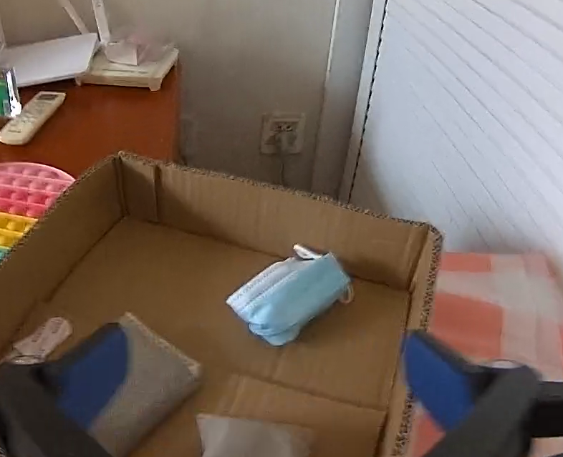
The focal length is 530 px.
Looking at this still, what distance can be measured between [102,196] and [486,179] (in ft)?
1.328

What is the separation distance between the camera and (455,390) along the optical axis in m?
0.102

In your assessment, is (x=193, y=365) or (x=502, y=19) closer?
(x=193, y=365)

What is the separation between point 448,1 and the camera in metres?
0.611

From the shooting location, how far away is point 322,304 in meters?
0.352

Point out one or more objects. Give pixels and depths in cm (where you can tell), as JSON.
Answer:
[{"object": "grey cloth", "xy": [143, 397], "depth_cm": 28.6}, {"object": "crumpled blue face mask", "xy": [290, 297], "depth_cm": 33.3}, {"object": "wooden nightstand", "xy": [114, 108], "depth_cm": 71.5}, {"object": "open cardboard box", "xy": [419, 294]}, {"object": "white pouch", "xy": [254, 444], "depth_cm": 27.8}]

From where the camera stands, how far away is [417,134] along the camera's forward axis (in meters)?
0.745

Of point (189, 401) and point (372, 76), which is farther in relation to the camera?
point (372, 76)

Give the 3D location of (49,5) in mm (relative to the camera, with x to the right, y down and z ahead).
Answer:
(-396, -380, 794)

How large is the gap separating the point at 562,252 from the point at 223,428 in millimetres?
331

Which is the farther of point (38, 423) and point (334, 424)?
point (334, 424)

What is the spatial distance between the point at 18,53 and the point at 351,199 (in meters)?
0.688

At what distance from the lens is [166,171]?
397mm

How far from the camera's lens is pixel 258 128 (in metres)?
1.027

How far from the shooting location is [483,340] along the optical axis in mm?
372

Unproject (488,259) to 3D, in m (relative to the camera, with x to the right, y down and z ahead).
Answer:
(0.189, 0.030, 0.464)

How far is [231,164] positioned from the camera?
1075mm

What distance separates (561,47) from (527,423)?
0.436 metres
